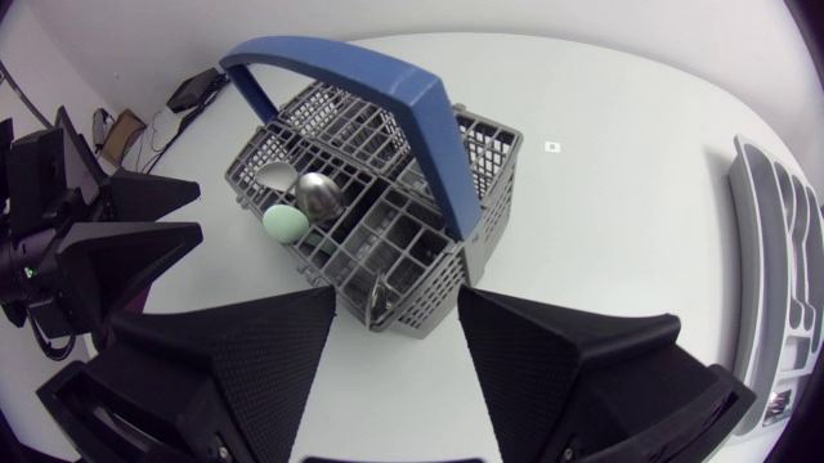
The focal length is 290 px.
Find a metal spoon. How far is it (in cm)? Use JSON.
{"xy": [317, 193], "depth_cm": 16.7}
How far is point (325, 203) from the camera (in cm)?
17.1
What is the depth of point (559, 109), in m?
0.32
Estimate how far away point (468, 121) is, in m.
0.19
